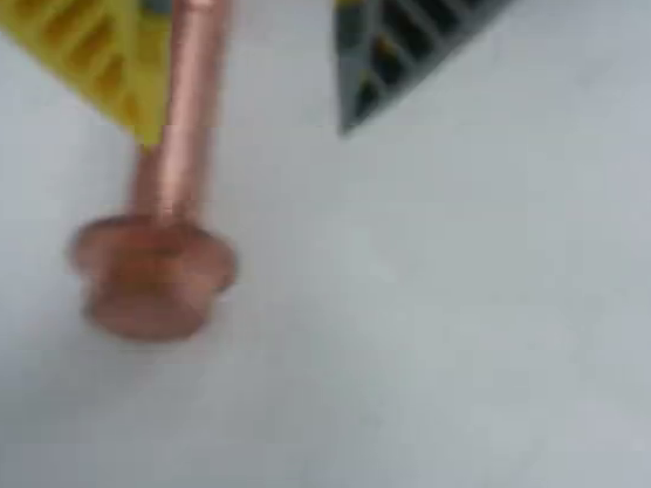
Q: the camera and the copper bolt @ <180, 132> more than 3 inches apart?
A: yes
Q: Is the spot at pixel <6, 309> less than 10 inches away from where the picture was taken?
A: yes
Q: How far is the spot at pixel <474, 80> from me, looking through this camera? Round it.
A: 6 inches
Q: what's the real distance the spot at pixel <42, 300> to the spot at pixel <402, 174>
Round it.
A: 5 inches
